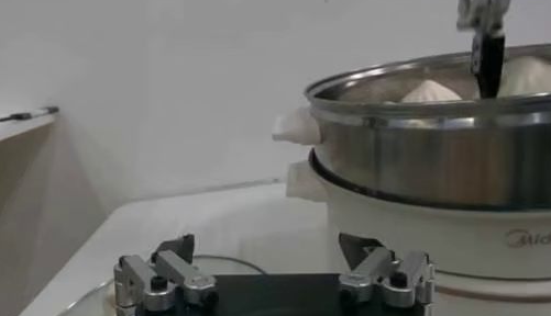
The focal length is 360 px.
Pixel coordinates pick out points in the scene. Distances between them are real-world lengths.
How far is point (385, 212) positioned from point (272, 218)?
1.077 ft

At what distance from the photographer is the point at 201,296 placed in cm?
15.6

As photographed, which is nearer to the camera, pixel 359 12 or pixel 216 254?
pixel 216 254

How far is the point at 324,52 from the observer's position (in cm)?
67.5

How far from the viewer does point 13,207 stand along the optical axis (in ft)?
2.56

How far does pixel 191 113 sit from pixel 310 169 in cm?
40.5

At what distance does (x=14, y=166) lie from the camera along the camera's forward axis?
748 mm

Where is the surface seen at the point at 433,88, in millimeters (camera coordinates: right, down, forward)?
(181, -80, 432)

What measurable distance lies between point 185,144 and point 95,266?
293 mm

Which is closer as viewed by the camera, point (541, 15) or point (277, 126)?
point (277, 126)

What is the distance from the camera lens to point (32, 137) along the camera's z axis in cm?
72.8

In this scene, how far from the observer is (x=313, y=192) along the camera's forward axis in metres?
0.36

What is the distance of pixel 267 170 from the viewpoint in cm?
74.9

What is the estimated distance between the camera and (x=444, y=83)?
1.537 ft

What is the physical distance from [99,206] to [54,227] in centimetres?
13.0

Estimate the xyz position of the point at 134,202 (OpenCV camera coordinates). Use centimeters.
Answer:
(-30.2, 9.5, 75.5)

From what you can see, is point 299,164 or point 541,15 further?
point 541,15

